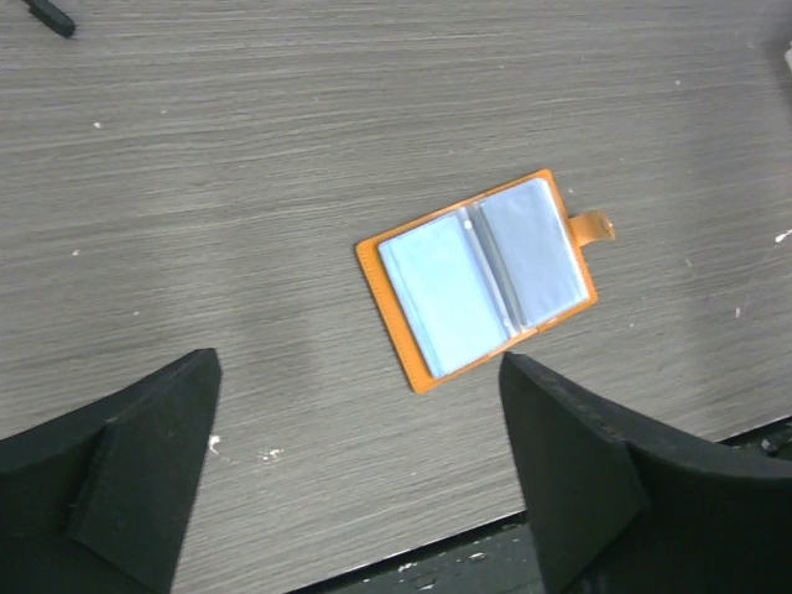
Prompt: Measured horizontally, which side edge of the photo is a shorter distance from the orange cover @ x=592, y=228: left or right?
Response: right

Prompt: Which way should the camera pan to push the orange cover @ x=592, y=228 out of the frame as quickly as possible: right or left?
Response: left

